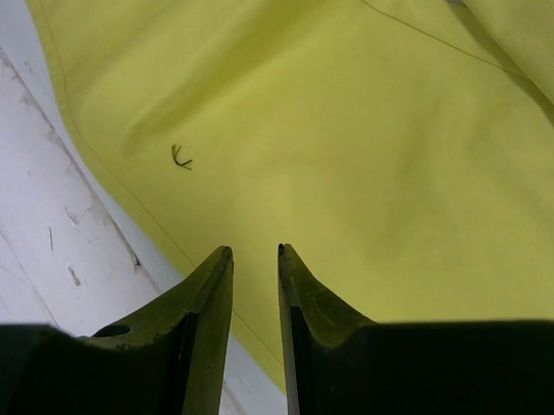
What's the distance to the point at column 57, row 173 from the camera position? [millimeters] Just the number. Answer: 321
Which one is more distant from the lens: the point at column 12, row 109 or the point at column 174, row 154? Answer: point at column 12, row 109
How far from the camera would you say the point at column 35, row 135 is? [millimeters] Just the number. Answer: 327
Is it the point at column 24, row 30 or the point at column 285, row 87 that's farther from the camera? Answer: point at column 24, row 30
Say whether the point at column 87, row 150 is located less than 100 millimeters from the camera that shot this. Answer: No.
